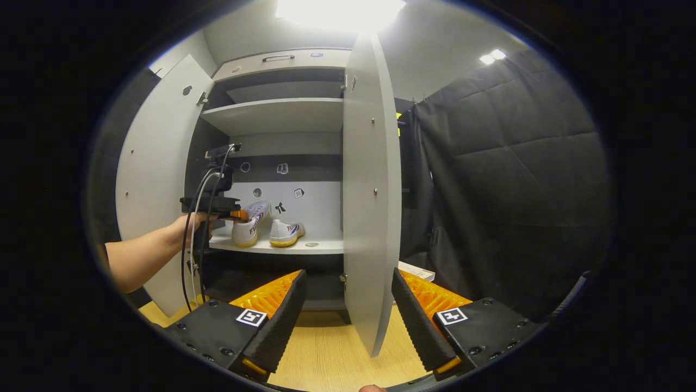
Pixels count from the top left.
Is the point at (281,146) nearer than 40 centimetres to the camera or not? Yes or no?
No
what is distance between the point at (399,282) and the point at (224,92)
79.8 centimetres
farther from camera: the point at (466,209) than the point at (224,92)? Yes or no?
Yes
From this vantage point, how far off is the point at (285,175)?
63.6 centimetres
Taking 50 centimetres as the threshold, is the point at (401,111) beyond it from the camera? Yes or no?
Yes
